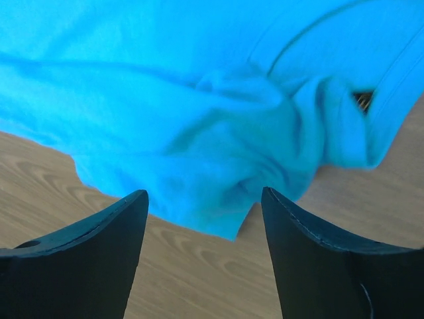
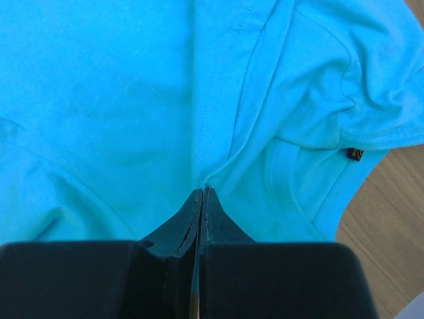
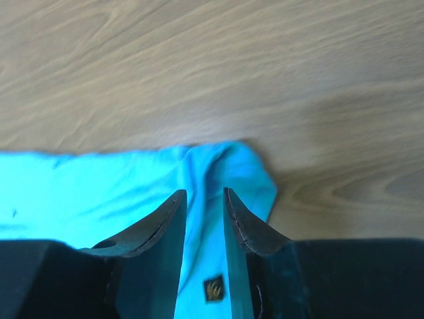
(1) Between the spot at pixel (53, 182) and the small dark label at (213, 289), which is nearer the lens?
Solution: the small dark label at (213, 289)
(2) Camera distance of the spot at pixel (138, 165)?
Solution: about 8.0in
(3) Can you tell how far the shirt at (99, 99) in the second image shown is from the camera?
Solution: about 7.4in
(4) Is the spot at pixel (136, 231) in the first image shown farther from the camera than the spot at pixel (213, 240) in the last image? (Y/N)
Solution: N
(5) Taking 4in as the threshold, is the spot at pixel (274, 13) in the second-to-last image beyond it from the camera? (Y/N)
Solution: Y
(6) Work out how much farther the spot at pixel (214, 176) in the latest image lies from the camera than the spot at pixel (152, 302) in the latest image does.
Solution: about 4.2in
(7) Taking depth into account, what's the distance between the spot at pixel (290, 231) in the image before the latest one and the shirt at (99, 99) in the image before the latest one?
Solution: about 7.2in
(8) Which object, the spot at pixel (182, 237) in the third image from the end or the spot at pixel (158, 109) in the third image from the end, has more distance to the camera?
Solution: the spot at pixel (182, 237) in the third image from the end
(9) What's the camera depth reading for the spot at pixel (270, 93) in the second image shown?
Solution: about 7.2in
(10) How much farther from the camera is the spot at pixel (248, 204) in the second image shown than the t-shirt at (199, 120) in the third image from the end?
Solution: 1.4in
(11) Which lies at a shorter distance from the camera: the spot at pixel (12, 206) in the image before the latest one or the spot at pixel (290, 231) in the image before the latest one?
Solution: the spot at pixel (12, 206) in the image before the latest one
